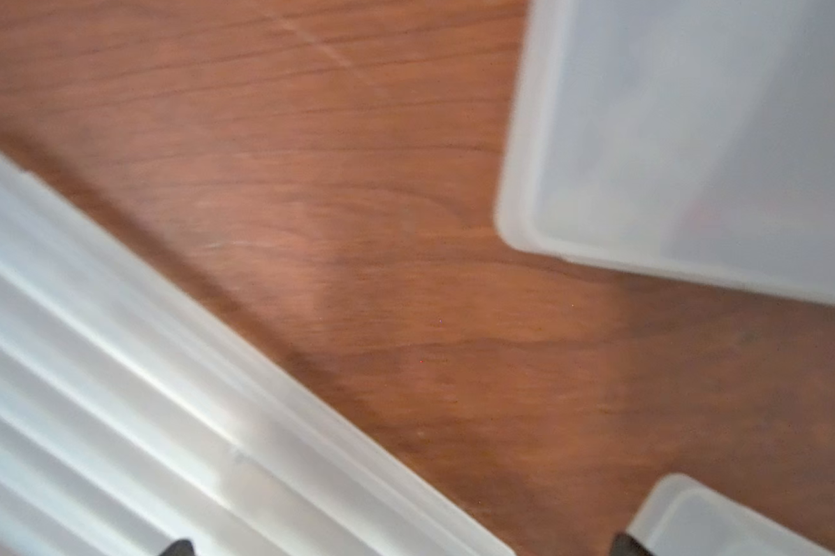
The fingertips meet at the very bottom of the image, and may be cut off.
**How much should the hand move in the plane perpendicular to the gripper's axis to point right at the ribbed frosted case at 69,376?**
Left: 3 inches, then up: 1 inch

